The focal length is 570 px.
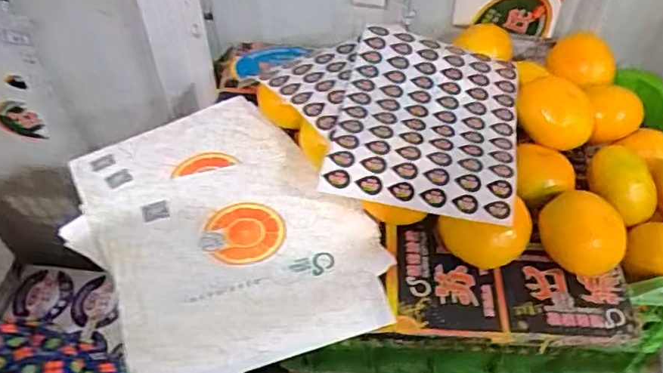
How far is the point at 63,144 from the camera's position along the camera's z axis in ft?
2.736

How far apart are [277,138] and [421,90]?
149 millimetres

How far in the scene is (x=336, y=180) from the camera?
1.571 ft

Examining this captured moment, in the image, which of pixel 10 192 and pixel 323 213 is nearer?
pixel 323 213

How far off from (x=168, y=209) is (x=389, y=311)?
0.209 meters

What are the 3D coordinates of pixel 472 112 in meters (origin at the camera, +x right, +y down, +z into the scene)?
(0.133, -0.069, 0.522)

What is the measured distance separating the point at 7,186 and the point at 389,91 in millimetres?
651

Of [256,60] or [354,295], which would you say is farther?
[256,60]

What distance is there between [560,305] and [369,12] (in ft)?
1.156

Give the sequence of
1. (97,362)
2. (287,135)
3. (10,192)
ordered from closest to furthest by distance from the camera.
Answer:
(97,362)
(287,135)
(10,192)

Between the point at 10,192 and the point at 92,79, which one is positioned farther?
the point at 10,192

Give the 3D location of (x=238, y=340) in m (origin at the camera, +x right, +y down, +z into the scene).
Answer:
(-0.066, 0.114, 0.435)

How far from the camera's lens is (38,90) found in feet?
2.458

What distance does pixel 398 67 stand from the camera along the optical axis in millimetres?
543

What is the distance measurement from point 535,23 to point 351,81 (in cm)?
22.1

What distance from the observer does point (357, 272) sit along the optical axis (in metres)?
0.483

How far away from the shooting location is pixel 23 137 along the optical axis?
821mm

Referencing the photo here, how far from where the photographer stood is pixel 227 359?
42.6 centimetres

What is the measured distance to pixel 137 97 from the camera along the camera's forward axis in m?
0.740

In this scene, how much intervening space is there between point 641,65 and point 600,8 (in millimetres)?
104

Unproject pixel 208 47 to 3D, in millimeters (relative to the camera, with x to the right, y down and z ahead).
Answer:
(-129, -152, 650)

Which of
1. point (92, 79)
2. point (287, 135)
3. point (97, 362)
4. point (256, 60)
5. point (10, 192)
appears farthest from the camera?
point (10, 192)

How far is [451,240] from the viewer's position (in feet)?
1.590
